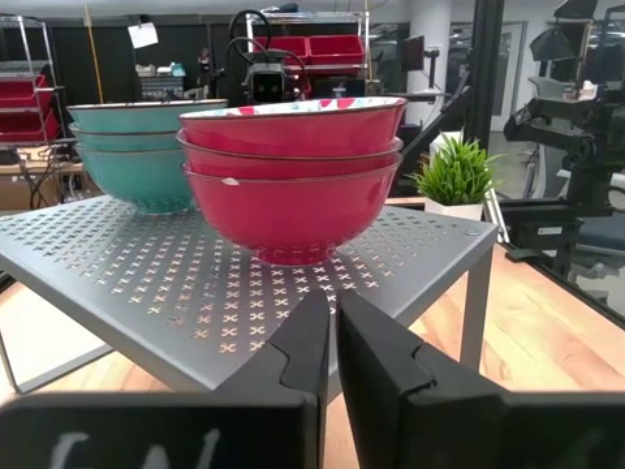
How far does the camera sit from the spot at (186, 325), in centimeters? ~16.9 cm.
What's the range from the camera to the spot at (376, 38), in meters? ~4.524 m.
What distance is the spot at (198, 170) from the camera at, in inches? ~7.5 in.
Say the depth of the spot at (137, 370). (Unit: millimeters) ~389 mm.
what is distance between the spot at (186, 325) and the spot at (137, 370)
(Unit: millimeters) ~265 mm.
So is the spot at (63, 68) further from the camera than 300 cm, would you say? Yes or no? Yes.
